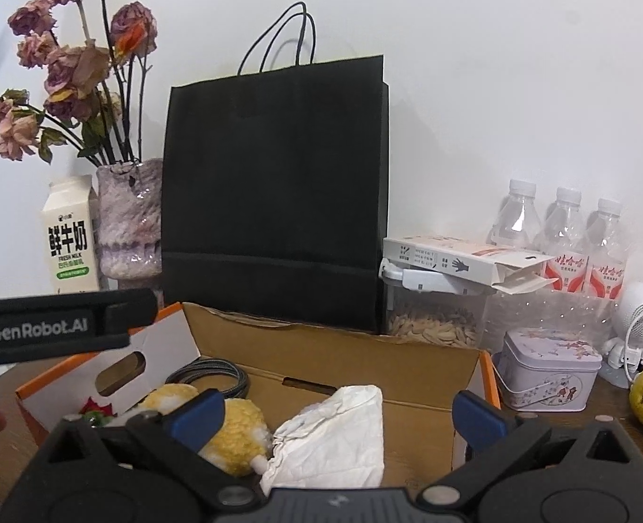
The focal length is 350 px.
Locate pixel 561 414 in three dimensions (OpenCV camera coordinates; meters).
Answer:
(0.246, 0.149, 0.272)

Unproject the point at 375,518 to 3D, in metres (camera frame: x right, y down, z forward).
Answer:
(0.008, 0.041, 0.045)

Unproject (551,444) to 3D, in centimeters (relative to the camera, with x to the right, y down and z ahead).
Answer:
(5.8, 4.4, 6.5)

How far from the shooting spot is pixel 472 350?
27.6 cm

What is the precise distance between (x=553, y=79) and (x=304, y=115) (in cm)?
31.5

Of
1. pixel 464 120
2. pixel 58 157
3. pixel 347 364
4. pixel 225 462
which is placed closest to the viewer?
pixel 225 462

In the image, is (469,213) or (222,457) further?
(469,213)

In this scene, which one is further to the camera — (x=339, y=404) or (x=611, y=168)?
(x=611, y=168)

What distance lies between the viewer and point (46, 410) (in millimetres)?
197

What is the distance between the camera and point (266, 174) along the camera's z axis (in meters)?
0.335

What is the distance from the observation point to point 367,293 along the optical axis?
32.5 centimetres

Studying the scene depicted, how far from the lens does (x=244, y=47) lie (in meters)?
0.421

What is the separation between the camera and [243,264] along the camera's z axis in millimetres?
359

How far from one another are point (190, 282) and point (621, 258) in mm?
514

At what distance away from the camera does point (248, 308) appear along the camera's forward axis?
367 mm

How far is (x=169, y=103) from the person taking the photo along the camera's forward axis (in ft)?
1.163

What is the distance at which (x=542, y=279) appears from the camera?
27.3cm

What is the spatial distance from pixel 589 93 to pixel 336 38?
0.332 meters

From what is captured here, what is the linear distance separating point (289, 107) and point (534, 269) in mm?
269

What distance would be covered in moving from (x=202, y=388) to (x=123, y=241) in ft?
0.666

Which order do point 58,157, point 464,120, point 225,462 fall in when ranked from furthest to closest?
1. point 58,157
2. point 464,120
3. point 225,462

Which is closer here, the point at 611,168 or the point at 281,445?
the point at 281,445

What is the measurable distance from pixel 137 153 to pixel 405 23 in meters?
0.380
